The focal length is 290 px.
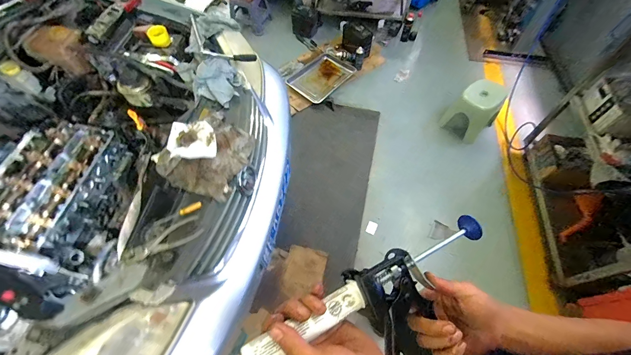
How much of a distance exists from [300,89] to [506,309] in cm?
202.2

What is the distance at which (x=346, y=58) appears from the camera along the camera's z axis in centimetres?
225.7

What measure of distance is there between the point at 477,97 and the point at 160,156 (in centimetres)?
171.1

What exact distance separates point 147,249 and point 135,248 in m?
0.03

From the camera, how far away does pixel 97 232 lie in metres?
1.01

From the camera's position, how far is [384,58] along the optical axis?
92.98 inches

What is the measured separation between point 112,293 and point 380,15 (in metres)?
2.59

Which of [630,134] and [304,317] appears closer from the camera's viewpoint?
[304,317]

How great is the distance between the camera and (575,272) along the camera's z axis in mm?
1340

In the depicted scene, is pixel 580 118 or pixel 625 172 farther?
pixel 580 118

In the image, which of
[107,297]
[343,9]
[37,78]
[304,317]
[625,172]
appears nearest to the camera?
[304,317]

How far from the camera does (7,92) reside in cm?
110.8

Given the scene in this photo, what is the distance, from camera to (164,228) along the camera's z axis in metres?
0.81

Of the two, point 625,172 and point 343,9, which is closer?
point 625,172

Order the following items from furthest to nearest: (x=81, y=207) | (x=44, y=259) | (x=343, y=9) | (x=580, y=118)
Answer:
(x=343, y=9) > (x=580, y=118) > (x=81, y=207) > (x=44, y=259)

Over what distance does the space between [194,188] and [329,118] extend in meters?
1.40

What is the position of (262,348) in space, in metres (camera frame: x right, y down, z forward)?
(-0.054, 0.176, 0.301)

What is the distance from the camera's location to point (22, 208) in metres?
0.86

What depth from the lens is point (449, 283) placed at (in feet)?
1.31

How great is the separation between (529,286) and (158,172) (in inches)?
74.11

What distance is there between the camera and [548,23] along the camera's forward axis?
2014 millimetres

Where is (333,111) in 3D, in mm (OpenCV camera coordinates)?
(125, -472, 2099)

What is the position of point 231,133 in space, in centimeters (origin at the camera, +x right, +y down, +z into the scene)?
(-27.5, -14.4, 96.4)
